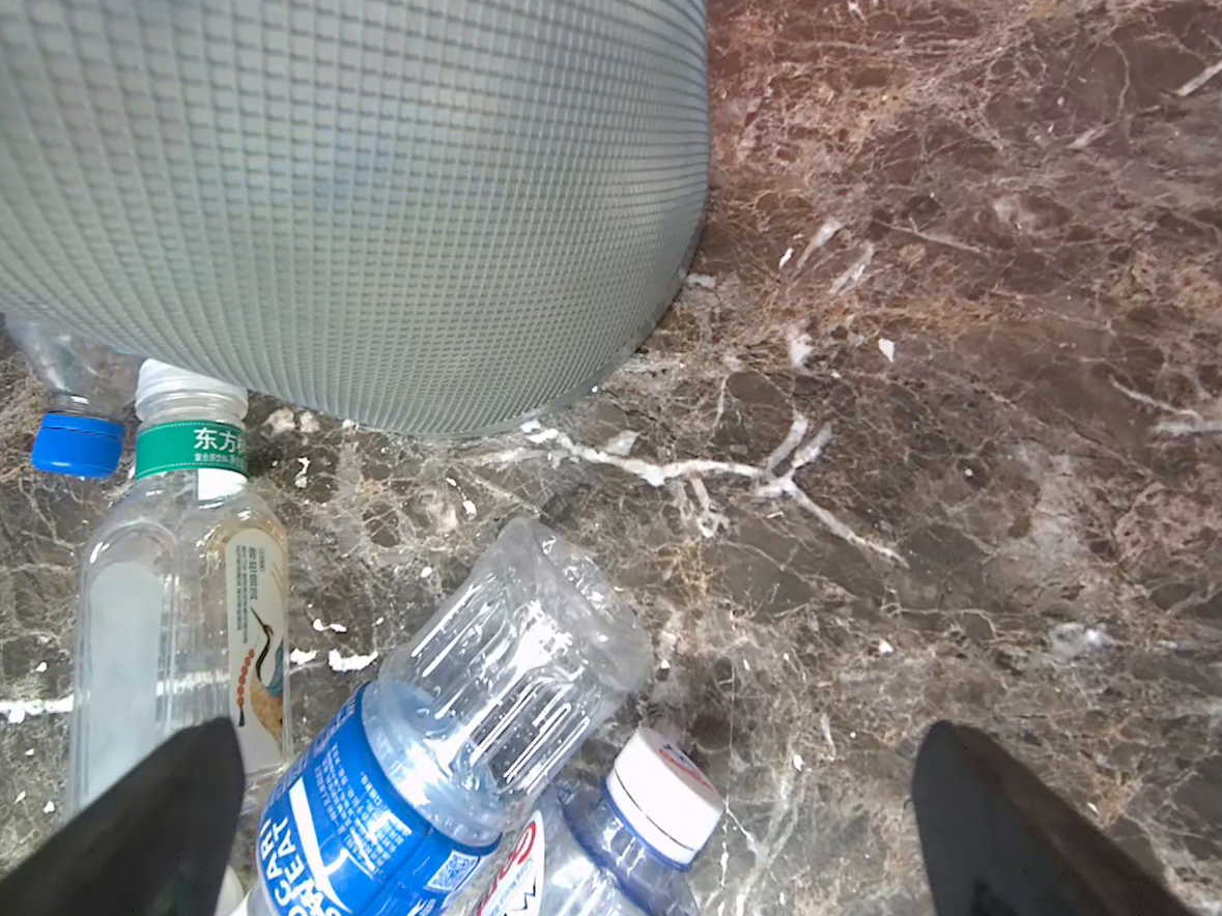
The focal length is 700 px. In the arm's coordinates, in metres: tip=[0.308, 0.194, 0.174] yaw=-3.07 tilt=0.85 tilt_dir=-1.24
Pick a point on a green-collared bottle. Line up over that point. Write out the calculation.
Green-collared bottle: at (182, 627)
Where the gripper would land: (693, 685)
Offset right in the image ≈ -0.165 m
Offset up in the image ≈ 0.019 m
Image right, in the arm's axes = (cos(yaw), sin(yaw)) = (cos(-3.07), sin(-3.07)) = (-0.997, -0.072)
Image up, in the arm's axes = (-sin(yaw), cos(yaw)) = (0.072, -0.997)
Move = offset right · image right + offset up · image up = -0.165 · (-0.997, -0.072) + 0.019 · (0.072, -0.997) = (0.166, -0.007) m
New position = tip + move = (0.308, 0.194) + (0.166, -0.007) = (0.474, 0.187) m
Length of the move = √(0.166² + (-0.007)²) = 0.166 m
Lined up to begin with (within 0.02 m)? 0.166 ≥ 0.02, so no
